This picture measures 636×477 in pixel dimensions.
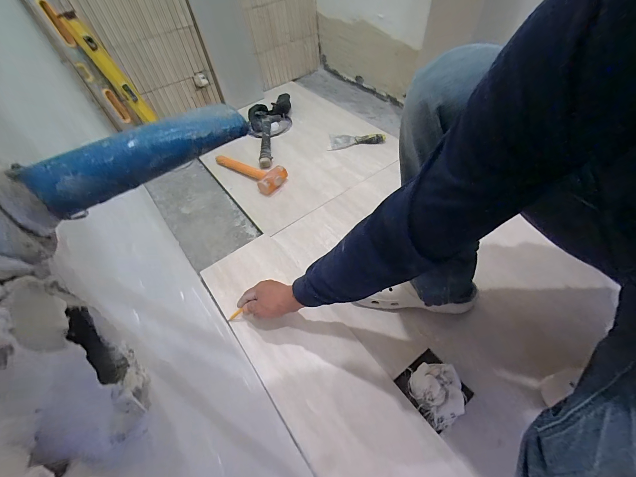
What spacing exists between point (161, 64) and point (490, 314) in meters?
1.459

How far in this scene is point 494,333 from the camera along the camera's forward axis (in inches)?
22.75

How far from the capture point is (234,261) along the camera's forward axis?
0.736 metres

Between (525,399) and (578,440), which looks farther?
(525,399)

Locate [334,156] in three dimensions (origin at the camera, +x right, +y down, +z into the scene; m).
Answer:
(0.058, -0.291, 1.001)

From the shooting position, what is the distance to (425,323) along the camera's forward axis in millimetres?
600

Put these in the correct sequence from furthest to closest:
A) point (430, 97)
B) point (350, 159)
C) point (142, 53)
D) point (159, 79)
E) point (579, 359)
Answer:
point (159, 79)
point (142, 53)
point (350, 159)
point (579, 359)
point (430, 97)

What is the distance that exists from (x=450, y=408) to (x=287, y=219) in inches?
22.69

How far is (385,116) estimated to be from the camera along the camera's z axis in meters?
1.181

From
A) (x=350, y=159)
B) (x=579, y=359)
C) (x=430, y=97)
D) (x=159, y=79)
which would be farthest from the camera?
(x=159, y=79)

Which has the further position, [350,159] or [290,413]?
[350,159]

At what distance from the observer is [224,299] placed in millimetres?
649

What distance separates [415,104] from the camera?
32.3 centimetres

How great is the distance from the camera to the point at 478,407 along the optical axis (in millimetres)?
514

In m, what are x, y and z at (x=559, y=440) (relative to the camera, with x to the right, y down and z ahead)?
(0.196, 0.163, 0.228)

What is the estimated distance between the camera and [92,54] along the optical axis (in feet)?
2.912

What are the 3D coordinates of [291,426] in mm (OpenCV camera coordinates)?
(-45, 327, 490)

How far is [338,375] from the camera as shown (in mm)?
542

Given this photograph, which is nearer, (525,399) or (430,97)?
(430,97)

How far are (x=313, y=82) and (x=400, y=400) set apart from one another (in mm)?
1385

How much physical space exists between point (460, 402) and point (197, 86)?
1.303m

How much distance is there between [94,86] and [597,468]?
1.350 m

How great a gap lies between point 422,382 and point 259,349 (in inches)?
12.64
